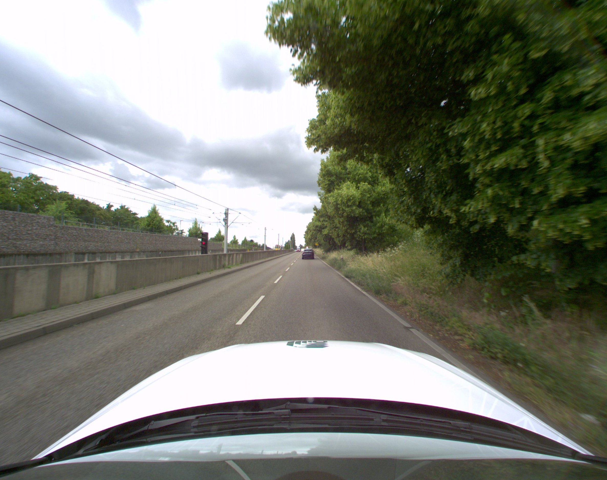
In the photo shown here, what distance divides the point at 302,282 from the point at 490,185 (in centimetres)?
868

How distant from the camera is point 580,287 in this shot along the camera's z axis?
4.16m

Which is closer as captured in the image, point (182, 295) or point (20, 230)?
point (182, 295)

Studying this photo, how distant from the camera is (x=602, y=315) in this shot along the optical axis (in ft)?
12.1

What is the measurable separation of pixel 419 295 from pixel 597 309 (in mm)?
2863

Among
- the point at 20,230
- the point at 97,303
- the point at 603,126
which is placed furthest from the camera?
the point at 20,230

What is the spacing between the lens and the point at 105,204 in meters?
63.5

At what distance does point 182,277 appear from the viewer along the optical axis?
38.3ft

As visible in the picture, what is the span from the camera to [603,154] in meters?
2.38

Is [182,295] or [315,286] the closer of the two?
[182,295]

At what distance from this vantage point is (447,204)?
14.8 ft

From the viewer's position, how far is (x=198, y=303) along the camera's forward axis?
7066mm

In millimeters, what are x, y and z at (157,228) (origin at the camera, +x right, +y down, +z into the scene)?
(-21892, -1651, 37479)

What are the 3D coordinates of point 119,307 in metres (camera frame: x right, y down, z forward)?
(-4.77, 1.72, 6.41)

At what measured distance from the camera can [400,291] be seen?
702cm

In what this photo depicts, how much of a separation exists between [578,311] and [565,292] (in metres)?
0.56

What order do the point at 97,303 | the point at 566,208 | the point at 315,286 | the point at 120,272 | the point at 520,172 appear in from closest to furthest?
1. the point at 566,208
2. the point at 520,172
3. the point at 97,303
4. the point at 120,272
5. the point at 315,286

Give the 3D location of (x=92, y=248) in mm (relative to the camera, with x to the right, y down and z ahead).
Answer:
(-15103, 639, 17822)

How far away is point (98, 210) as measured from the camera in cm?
5878

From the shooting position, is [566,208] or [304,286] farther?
[304,286]

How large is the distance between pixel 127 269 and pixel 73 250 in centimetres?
1244

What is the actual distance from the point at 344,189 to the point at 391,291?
9016mm

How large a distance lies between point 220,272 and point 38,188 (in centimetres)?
4642
